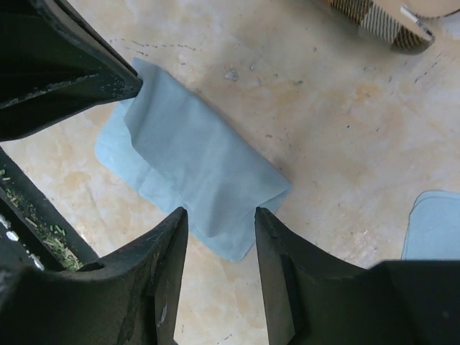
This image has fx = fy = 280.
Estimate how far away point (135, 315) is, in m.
0.06
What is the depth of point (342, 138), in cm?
17.2
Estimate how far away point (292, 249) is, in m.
0.09
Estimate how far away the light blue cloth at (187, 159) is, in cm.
19.7
